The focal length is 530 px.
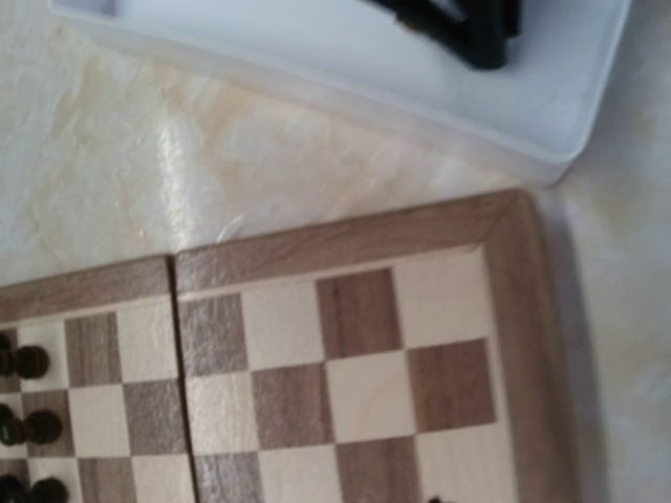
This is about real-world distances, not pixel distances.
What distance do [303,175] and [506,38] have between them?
0.349 ft

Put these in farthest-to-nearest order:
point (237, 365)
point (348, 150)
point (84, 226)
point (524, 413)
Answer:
point (84, 226)
point (348, 150)
point (237, 365)
point (524, 413)

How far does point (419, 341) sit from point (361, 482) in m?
0.056

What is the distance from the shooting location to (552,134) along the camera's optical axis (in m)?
0.210

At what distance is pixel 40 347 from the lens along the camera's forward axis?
0.742 ft

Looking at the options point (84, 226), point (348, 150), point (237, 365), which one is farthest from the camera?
point (84, 226)

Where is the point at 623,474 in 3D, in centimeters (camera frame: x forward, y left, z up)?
(18.8, -11.7, -8.8)

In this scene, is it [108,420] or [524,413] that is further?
[108,420]

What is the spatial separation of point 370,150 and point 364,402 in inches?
4.22

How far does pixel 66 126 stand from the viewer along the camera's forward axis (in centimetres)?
27.3

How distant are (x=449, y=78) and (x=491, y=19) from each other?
4.0 cm

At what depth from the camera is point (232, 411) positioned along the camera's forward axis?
201 mm

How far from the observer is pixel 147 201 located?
25.3cm

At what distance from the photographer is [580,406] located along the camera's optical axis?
0.643ft

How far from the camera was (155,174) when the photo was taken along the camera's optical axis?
0.254m

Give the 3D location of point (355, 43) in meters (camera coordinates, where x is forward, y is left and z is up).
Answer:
(0.237, -0.012, 0.096)

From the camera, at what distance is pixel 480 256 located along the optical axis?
19.0 cm

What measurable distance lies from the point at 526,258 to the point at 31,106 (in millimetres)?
277

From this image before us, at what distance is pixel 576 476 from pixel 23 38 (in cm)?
37.2

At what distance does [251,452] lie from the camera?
0.197 m

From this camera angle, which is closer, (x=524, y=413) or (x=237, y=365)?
(x=524, y=413)

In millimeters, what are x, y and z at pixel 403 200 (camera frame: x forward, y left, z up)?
(224, -31, 22)

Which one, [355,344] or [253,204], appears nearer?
[355,344]
